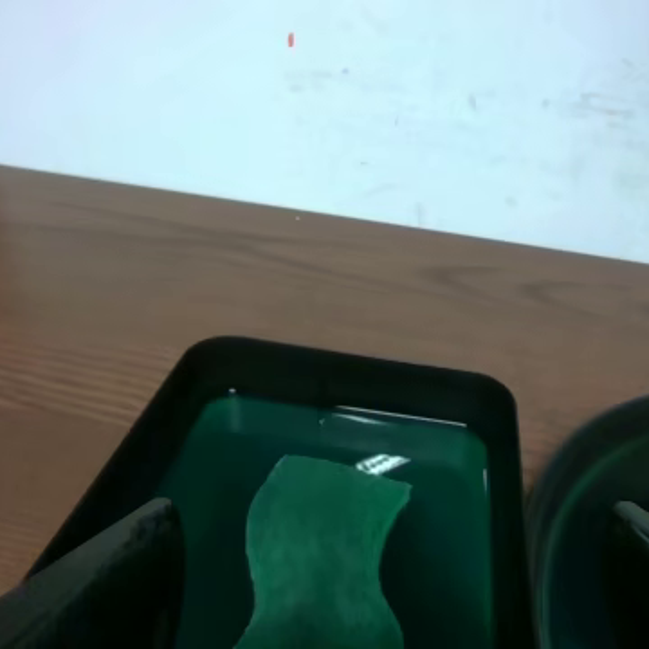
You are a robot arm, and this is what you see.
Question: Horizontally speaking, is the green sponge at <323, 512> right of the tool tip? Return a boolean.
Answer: False

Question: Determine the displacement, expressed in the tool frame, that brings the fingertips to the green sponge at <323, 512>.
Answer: 31 mm left / 117 mm down / 126 mm forward

